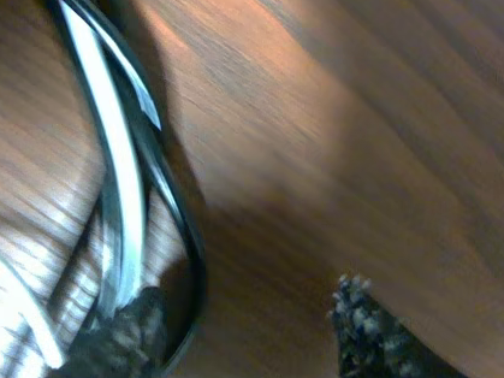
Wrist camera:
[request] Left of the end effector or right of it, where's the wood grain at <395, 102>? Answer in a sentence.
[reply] Measured against the claw, the wood grain at <395, 102> lies right.
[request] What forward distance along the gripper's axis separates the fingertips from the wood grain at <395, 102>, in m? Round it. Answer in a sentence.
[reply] Depth-wise, along the approach, the wood grain at <395, 102> lies in front of the fingers by 0.03 m.
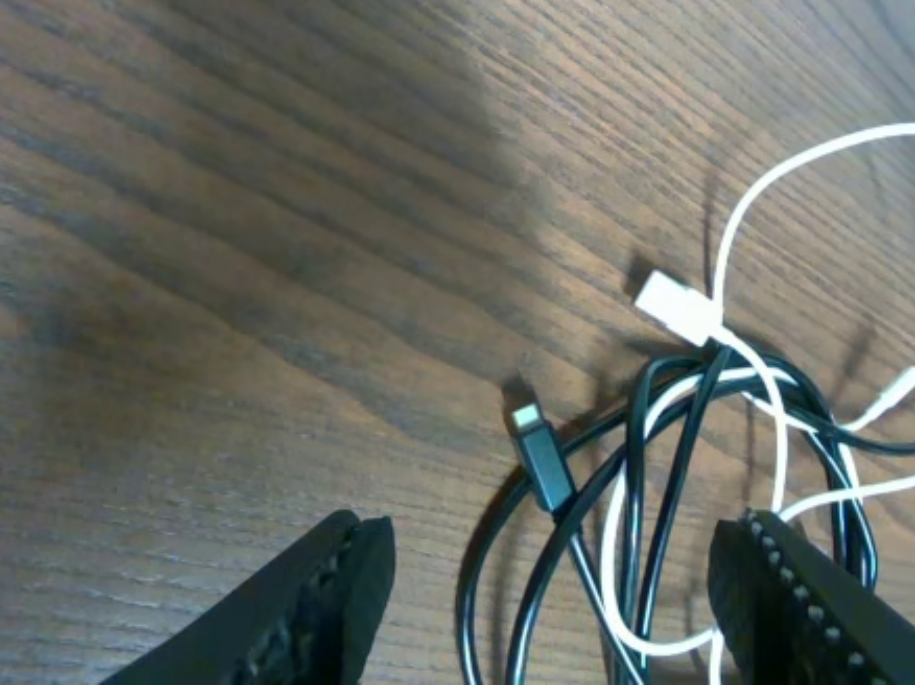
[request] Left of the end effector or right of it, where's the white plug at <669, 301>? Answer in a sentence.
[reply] Measured against the claw, the white plug at <669, 301> lies right.
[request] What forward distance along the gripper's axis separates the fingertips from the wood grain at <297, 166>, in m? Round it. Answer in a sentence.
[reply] Depth-wise, along the approach, the wood grain at <297, 166> lies in front of the fingers by 0.08 m.
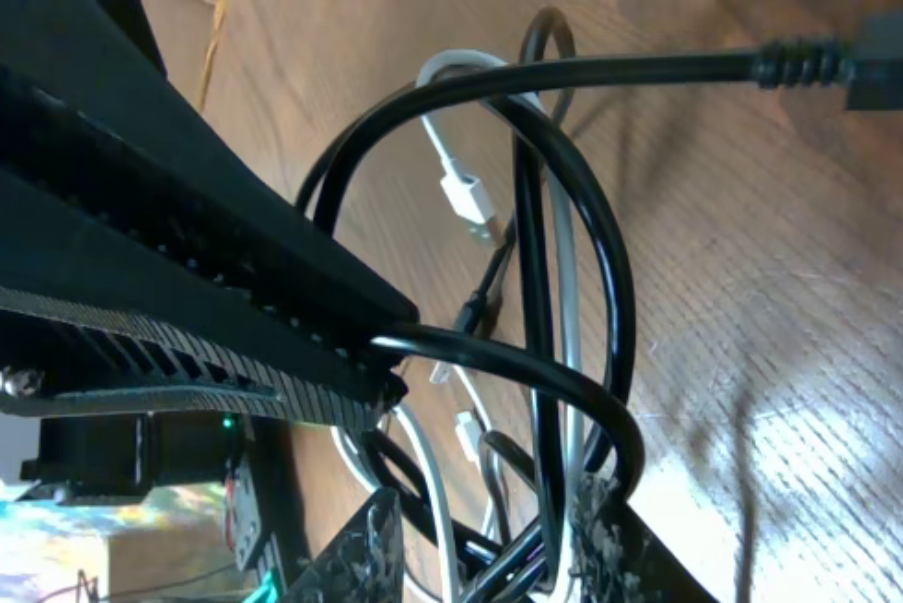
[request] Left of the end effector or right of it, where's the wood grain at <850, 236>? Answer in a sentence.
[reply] Measured against the claw, the wood grain at <850, 236> lies right.
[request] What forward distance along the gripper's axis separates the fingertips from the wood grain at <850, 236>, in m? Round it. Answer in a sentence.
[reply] Depth-wise, along the approach, the wood grain at <850, 236> lies in front of the fingers by 0.07 m.
